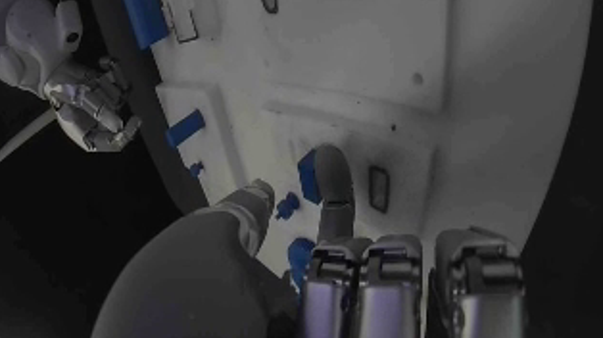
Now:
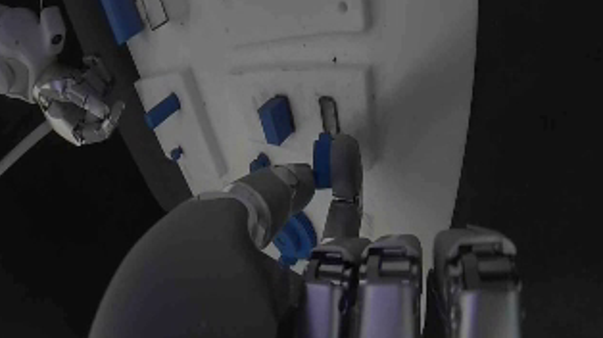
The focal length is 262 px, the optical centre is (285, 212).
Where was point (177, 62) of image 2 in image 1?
[204, 77]
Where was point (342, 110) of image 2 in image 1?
[396, 186]
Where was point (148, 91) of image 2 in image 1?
[170, 100]
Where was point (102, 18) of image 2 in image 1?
[125, 13]
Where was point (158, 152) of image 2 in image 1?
[178, 163]
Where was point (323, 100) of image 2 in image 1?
[374, 170]
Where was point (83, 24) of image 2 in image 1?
[105, 14]
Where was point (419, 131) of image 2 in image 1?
[476, 224]
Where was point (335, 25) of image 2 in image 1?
[403, 96]
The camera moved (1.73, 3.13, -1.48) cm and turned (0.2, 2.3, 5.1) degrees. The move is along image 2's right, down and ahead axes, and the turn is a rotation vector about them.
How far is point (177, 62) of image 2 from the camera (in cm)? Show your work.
Same point in image 1: (204, 77)
Lens distortion: too large to triangulate
Depth ≈ 23.9 cm
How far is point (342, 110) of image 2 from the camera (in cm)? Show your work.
Same point in image 1: (396, 186)
Lens distortion: too large to triangulate
Depth ≈ 14.3 cm
